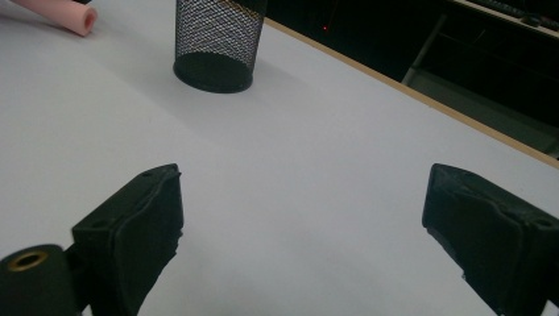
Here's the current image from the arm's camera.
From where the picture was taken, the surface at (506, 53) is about 134.9 cm away.
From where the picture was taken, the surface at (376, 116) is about 33.1 cm away.
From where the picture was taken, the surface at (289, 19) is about 173.7 cm away.
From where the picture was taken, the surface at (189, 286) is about 14.1 cm away.
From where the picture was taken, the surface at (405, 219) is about 21.3 cm away.
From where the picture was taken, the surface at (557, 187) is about 31.3 cm away.
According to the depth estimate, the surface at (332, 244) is 18.1 cm from the camera.
